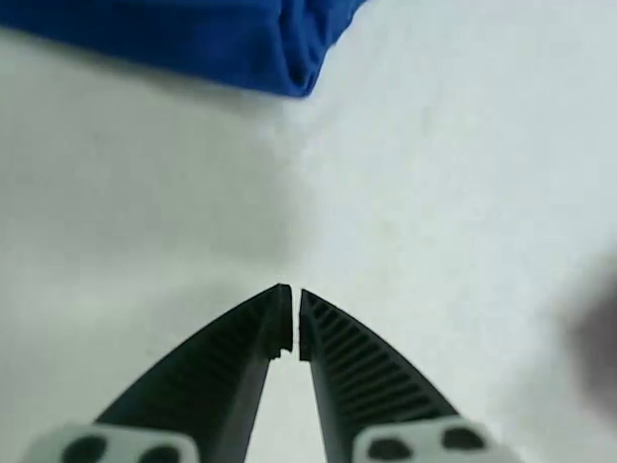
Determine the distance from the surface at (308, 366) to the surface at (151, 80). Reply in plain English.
Around 9.8 cm.
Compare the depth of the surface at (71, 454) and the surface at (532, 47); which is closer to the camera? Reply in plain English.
The nearer one is the surface at (71, 454).
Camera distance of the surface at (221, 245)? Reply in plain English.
Approximately 13.9 cm.
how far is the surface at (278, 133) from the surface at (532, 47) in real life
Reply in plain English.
roughly 7.9 cm
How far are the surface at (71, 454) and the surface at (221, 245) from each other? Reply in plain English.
They're about 7.7 cm apart.
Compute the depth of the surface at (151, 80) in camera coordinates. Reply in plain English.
Close to 13.0 cm.
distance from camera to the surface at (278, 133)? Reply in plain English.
Looks like 13.5 cm.
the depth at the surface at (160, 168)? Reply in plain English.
It's about 13.4 cm away.
